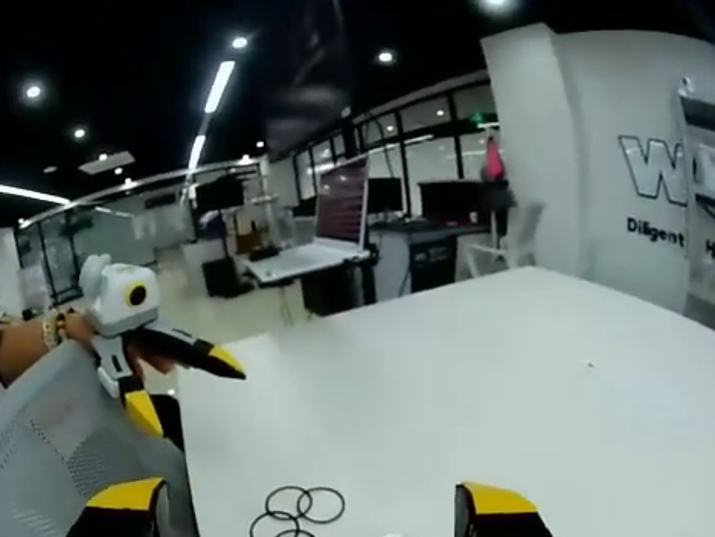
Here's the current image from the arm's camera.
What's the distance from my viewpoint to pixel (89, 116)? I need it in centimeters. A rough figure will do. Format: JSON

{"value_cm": 233}

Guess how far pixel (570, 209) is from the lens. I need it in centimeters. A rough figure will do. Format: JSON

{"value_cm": 181}

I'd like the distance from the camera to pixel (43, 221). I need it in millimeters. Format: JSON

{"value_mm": 3259}

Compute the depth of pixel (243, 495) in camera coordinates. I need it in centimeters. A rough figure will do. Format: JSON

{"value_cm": 24}

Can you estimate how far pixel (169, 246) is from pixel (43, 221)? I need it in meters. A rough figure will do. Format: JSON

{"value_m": 2.35}

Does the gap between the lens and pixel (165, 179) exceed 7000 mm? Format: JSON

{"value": false}

